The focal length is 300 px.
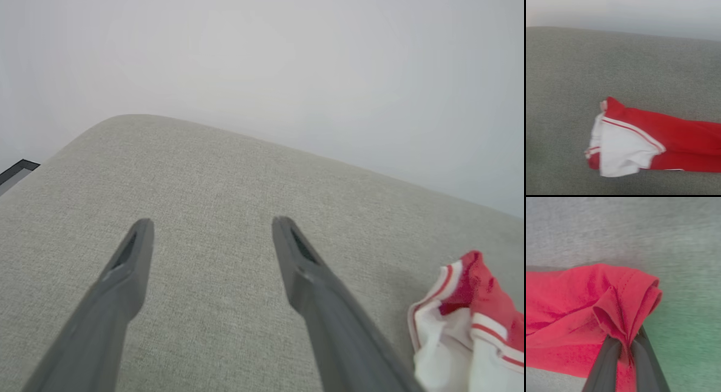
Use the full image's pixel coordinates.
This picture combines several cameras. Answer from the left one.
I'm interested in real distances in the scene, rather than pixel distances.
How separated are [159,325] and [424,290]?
0.23 metres

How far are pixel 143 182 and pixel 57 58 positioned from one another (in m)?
0.52

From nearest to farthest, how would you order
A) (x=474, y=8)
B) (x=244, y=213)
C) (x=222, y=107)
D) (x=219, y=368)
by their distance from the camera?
(x=219, y=368) < (x=244, y=213) < (x=474, y=8) < (x=222, y=107)

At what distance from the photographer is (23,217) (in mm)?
246

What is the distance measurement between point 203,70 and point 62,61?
336 millimetres

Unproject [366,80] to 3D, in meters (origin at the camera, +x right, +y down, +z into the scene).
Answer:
(0.188, -0.212, 0.565)

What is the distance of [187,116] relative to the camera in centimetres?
64.1

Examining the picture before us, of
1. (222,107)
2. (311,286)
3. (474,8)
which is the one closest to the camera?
(311,286)

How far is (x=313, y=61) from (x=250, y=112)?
15.6 cm

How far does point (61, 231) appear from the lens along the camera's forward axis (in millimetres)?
241

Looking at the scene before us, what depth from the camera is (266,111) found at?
2.033ft

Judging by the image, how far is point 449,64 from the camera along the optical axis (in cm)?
53.4

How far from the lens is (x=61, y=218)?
25.3 centimetres

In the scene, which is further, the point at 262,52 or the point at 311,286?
the point at 262,52

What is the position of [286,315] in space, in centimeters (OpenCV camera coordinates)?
(1.8, 9.1, 23.6)

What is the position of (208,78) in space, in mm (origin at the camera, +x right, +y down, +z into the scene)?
(-109, -241, 586)

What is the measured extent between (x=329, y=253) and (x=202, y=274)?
0.404 feet

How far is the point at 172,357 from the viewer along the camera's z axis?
0.631 ft

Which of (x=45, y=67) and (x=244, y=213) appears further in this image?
(x=45, y=67)

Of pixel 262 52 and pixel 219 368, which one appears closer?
pixel 219 368

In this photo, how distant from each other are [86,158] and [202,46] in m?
0.34

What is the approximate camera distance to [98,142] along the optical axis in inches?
14.58

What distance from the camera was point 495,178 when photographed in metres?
0.65
